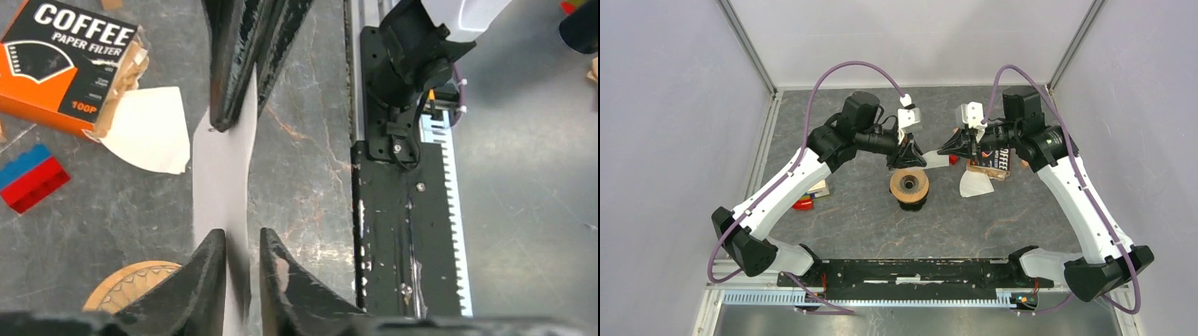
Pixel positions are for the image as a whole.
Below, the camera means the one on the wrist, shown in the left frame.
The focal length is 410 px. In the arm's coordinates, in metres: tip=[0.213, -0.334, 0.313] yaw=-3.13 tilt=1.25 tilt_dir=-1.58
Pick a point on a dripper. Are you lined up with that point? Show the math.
Dripper: at (122, 285)
Going straight down, the gripper lands at: (220, 306)
Offset right in the picture ≈ -0.082 m
Offset up in the picture ≈ 0.009 m
Picture right, in the arm's axes = (cos(yaw), sin(yaw)) = (cos(-3.13), sin(-3.13)) = (-1.000, -0.012)
Picture up, in the arm's axes = (-sin(yaw), cos(yaw)) = (0.012, -1.000)
Move = offset right * picture right + offset up * picture up = -0.082 * (-1.000, -0.012) + 0.009 * (0.012, -1.000) = (0.082, -0.008) m
New position = tip + move = (0.213, -0.334) + (0.082, -0.008) = (0.295, -0.342) m
Length of the move = sqrt(0.082^2 + (-0.008)^2) = 0.082 m
Lined up (within 0.02 m)? 0.082 >= 0.02, so no
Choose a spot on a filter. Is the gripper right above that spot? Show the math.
Filter: at (222, 167)
Going straight down, the gripper lands at: (220, 306)
Offset right in the picture ≈ -0.008 m
Offset up in the picture ≈ 0.022 m
Picture right, in the arm's axes = (cos(yaw), sin(yaw)) = (cos(-3.13), sin(-3.13)) = (-1.000, -0.012)
Picture up, in the arm's axes = (-sin(yaw), cos(yaw)) = (0.012, -1.000)
Move = offset right * picture right + offset up * picture up = -0.008 * (-1.000, -0.012) + 0.022 * (0.012, -1.000) = (0.008, -0.022) m
New position = tip + move = (0.213, -0.334) + (0.008, -0.022) = (0.221, -0.356) m
Length of the move = sqrt(0.008^2 + (-0.022)^2) = 0.023 m
Lined up (within 0.02 m)? 0.023 >= 0.02, so no
